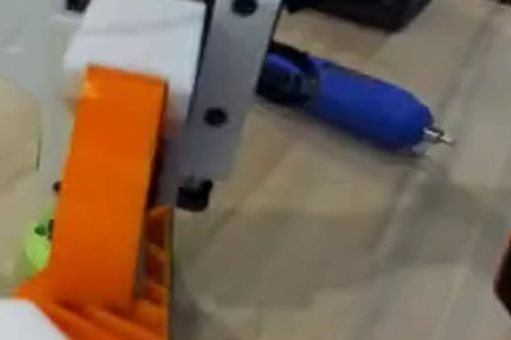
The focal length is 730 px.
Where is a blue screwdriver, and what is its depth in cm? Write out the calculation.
Location: (361, 103)
Edge pixels: (346, 130), (368, 76)
Apparent span = sqrt((368 - 346)^2 + (130 - 76)^2) = 58 px
Physical span: about 4.5 cm
Depth = focal length * physical span / apparent span = 730 * 4.5 / 58 = 56.6 cm
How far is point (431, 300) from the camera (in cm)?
43.7
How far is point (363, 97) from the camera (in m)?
0.56
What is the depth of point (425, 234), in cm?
49.1
